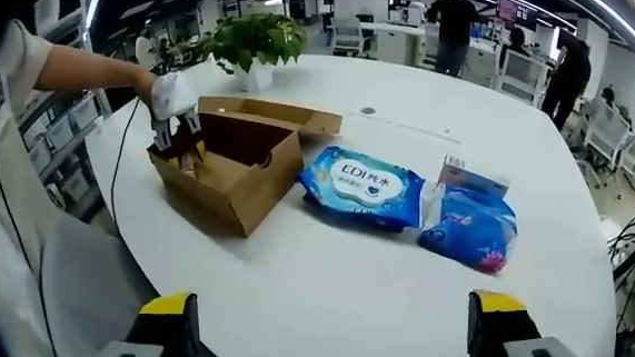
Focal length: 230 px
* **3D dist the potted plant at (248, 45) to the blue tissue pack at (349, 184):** 608 mm
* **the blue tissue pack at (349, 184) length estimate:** 174 mm
